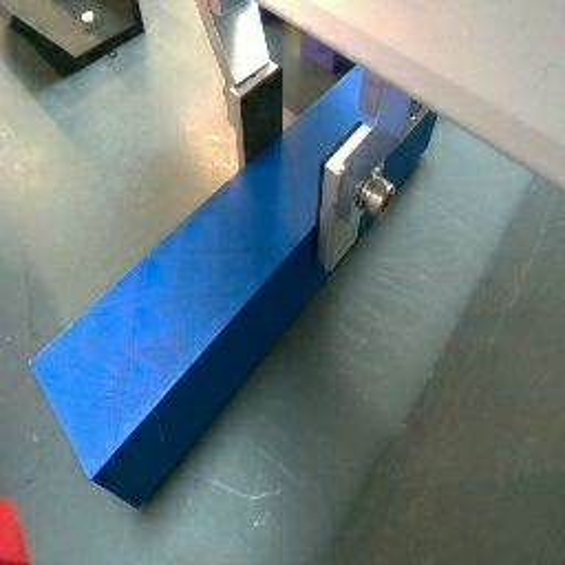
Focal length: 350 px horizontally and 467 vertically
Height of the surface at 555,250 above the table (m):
0.028
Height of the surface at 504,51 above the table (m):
0.107
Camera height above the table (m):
0.136
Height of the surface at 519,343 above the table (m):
0.026
